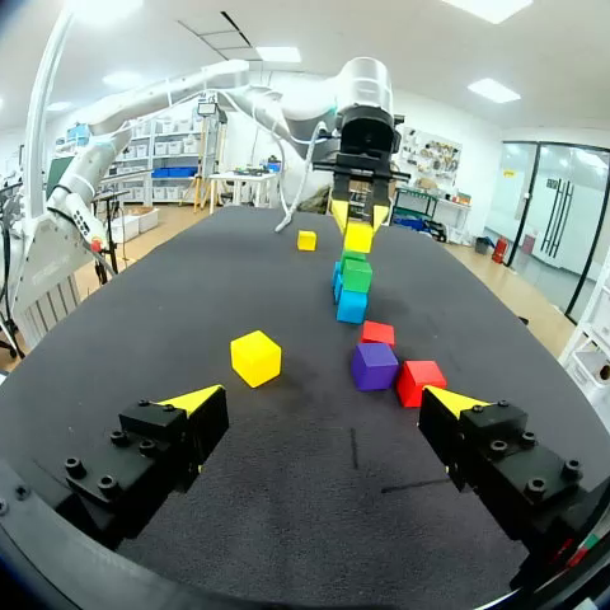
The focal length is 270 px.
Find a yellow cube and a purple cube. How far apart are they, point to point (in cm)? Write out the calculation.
Yellow cube: at (256, 355), depth ≈ 19.7 cm
Purple cube: at (374, 367), depth ≈ 21.0 cm
Offset across the image ≈ 9.3 cm
Depth offset = 21.0 − 19.7 = 1.3 cm
Total distance = √(offset across the image² + depth offset²) = √(9.3² + 1.3²) = 9.4 cm
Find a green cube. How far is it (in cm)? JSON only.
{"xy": [357, 273], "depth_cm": 30.7}
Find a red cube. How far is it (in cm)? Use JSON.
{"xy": [420, 374], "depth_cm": 20.7}
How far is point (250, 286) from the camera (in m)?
0.35
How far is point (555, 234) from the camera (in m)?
2.92
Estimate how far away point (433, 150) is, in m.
4.09
